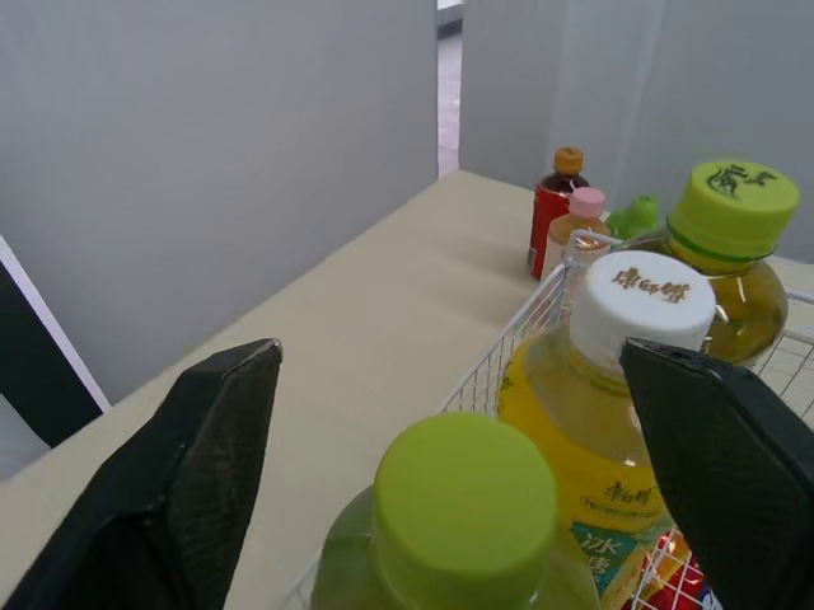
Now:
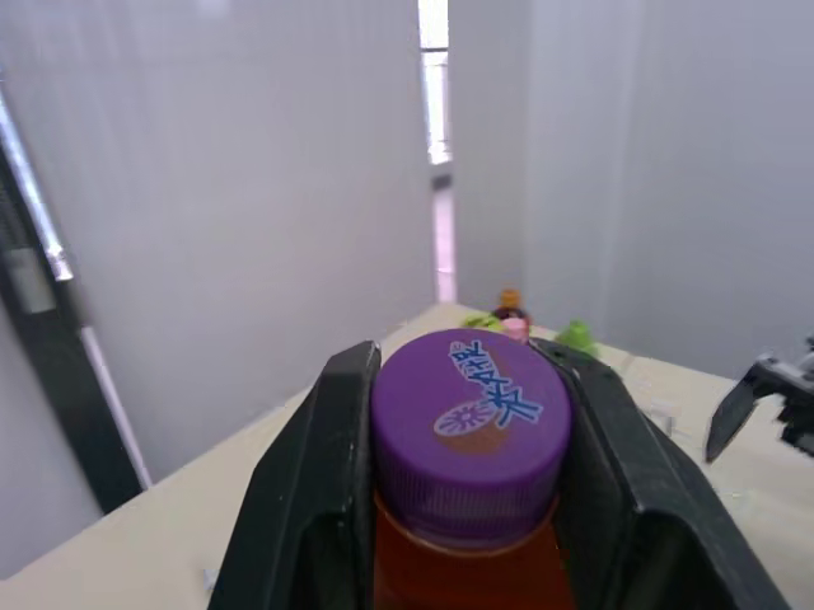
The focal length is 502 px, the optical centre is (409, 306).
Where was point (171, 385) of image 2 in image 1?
[119, 281]
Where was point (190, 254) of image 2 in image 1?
[126, 98]
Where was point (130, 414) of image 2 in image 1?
[66, 320]
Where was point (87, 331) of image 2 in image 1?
out of view
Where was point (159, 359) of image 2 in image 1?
[98, 246]
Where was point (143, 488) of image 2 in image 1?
[100, 411]
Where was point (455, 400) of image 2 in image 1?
moved
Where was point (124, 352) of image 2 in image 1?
[44, 237]
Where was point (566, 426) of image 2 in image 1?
on the gripper
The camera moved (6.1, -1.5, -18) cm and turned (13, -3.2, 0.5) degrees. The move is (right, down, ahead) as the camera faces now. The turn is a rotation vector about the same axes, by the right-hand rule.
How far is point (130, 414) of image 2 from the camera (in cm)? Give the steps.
Same point in image 1: (66, 320)
Lens distortion: small
With the camera's turn undone = (66, 320) rotated by (-13, 3.2, -0.5) degrees = (96, 437)
Disparity in x = 96 - 130 = -34 px
Pixels from centre = 96 - 409 = -313 px
Depth = (focal length * move right - pixels from centre * move ahead) / disparity = (502 * 6.1 - (-313) * (-18)) / (-34) = (3062.2 - 5634) / (-34) = -2571.8 / (-34) = 75.6 cm
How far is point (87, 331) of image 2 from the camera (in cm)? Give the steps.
Same point in image 1: out of view, so can't triangulate
Estimated depth ~ 66.3 cm
